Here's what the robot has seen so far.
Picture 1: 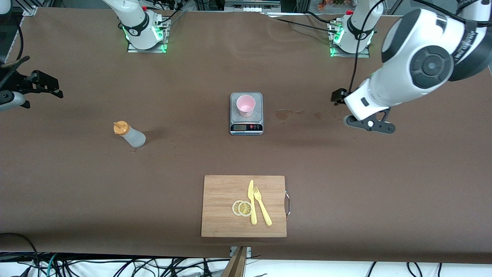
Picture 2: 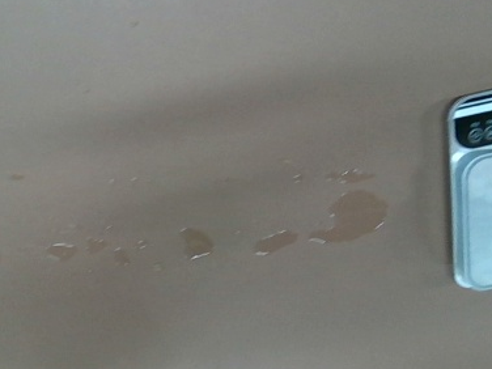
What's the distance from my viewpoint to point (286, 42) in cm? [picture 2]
around 45.9 centimetres
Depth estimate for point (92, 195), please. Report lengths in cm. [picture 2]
around 47.8 centimetres
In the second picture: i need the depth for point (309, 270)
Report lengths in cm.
around 54.0 centimetres
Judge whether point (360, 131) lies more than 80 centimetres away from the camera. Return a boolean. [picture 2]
false
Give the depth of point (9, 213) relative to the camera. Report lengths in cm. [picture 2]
around 47.1 centimetres
